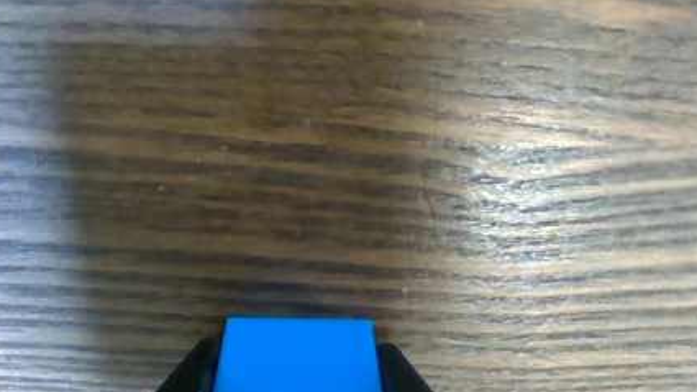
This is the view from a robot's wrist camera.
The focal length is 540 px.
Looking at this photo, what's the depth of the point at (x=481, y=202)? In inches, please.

3 inches.

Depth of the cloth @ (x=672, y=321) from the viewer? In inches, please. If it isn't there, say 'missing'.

missing

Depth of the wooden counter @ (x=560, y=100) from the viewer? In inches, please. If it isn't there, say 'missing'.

3 inches.

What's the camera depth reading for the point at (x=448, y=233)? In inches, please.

3 inches.

